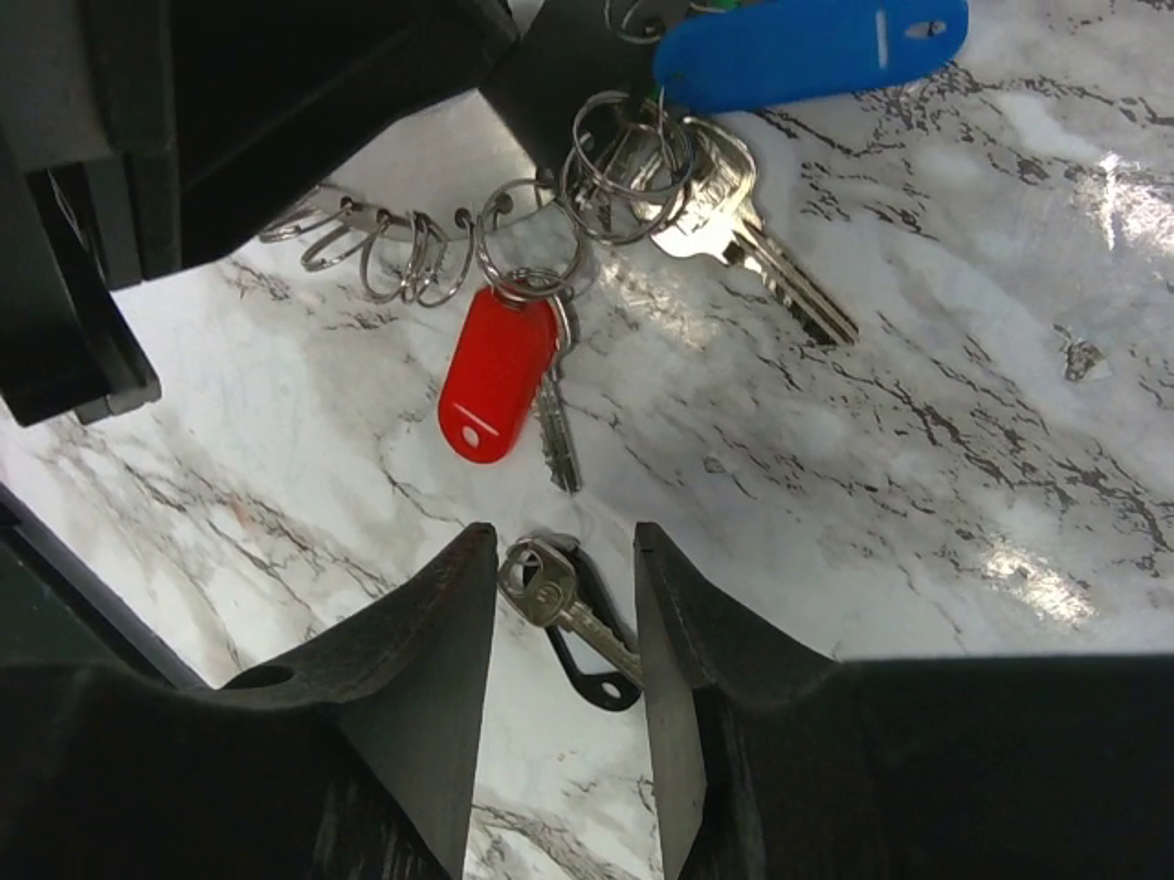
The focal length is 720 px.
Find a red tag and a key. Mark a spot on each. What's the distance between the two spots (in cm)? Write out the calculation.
Red tag: at (507, 343), depth ≈ 16.0 cm
Key: at (719, 224), depth ≈ 14.0 cm
Offset across the image ≈ 4.8 cm
Depth offset = 16.0 - 14.0 = 2.0 cm
Total distance = sqrt(offset across the image^2 + depth offset^2) = sqrt(4.8^2 + 2.0^2) = 5.2 cm
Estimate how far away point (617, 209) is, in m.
0.147
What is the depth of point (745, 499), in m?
0.158
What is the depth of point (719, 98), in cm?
12.7
